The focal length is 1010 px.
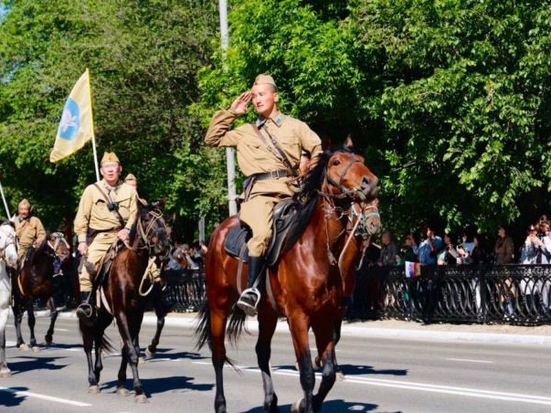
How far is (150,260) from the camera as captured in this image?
12821mm

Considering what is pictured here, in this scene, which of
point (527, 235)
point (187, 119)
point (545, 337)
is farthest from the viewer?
point (187, 119)

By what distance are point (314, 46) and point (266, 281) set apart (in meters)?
16.2

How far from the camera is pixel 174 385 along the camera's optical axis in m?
13.3

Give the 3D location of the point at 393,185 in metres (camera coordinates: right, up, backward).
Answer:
(3.00, 0.52, -25.56)

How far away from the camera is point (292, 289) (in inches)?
343

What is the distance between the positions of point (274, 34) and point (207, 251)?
628 inches

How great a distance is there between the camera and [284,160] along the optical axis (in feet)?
31.1

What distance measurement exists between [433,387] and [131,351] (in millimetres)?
3626

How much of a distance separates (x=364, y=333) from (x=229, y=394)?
1140cm

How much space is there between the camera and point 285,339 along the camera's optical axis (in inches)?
841

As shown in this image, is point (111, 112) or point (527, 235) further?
point (111, 112)

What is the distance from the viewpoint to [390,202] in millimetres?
27025

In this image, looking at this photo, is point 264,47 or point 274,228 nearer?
point 274,228

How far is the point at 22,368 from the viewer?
16.1 meters

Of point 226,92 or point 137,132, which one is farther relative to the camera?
point 137,132

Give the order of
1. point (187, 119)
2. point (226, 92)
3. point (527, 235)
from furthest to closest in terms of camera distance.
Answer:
point (187, 119)
point (226, 92)
point (527, 235)

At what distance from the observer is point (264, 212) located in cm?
921

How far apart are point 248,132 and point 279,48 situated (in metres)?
16.3

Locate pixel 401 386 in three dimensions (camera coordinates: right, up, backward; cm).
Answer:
(154, -219, -1225)

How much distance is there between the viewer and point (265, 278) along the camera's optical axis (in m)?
9.21

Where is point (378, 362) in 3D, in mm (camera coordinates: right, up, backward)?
(1610, -2429, -15668)

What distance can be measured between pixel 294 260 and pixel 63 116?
62.6ft
